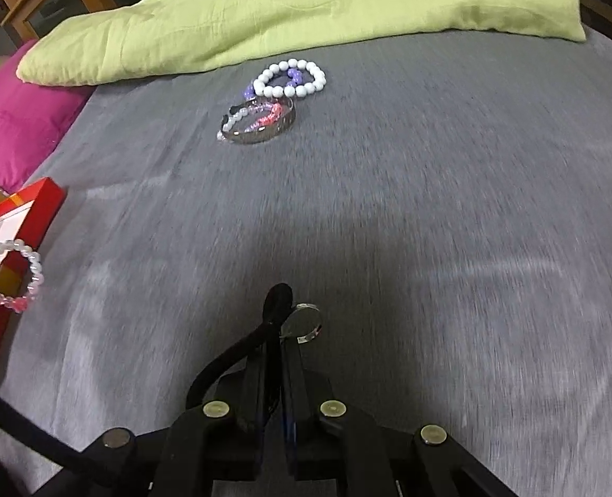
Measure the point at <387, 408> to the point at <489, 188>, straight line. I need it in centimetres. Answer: 12.3 cm.
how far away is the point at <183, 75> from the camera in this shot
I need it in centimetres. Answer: 39.3 cm.
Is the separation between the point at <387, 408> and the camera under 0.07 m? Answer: No.
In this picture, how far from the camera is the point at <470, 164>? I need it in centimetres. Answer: 16.5 cm.
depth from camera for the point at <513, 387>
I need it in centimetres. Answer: 9.7 cm.
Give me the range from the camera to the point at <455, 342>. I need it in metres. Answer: 0.115 m.
